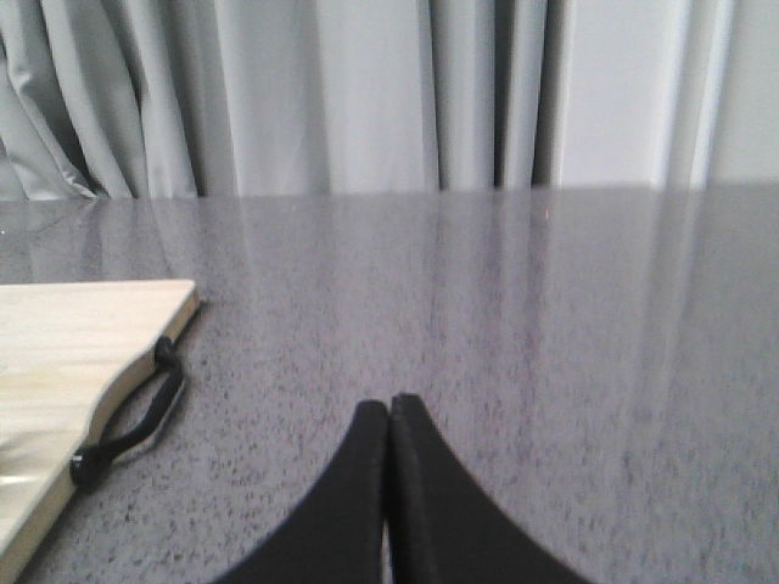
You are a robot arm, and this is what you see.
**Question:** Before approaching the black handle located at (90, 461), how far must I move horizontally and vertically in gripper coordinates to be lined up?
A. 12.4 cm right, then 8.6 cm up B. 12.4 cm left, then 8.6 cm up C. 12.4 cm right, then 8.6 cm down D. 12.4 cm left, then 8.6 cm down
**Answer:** D.

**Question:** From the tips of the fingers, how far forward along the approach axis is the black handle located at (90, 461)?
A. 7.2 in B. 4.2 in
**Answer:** B.

